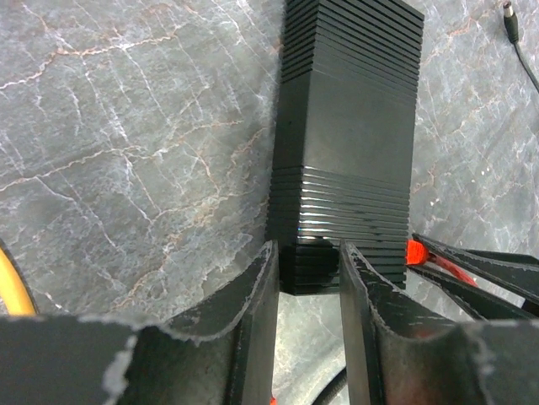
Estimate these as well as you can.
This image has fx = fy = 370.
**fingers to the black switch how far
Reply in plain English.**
0.055 metres, roughly.

